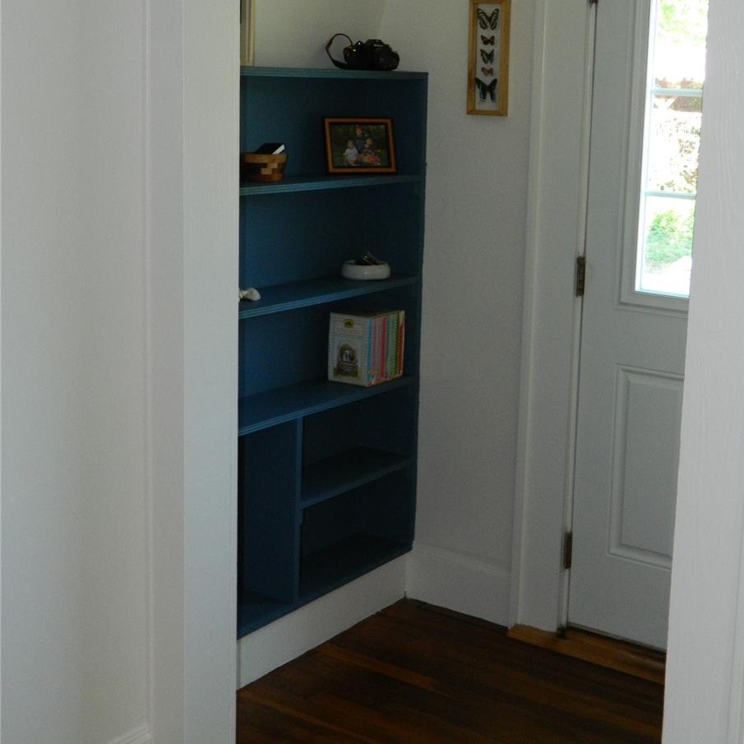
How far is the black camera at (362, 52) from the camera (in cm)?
359.5
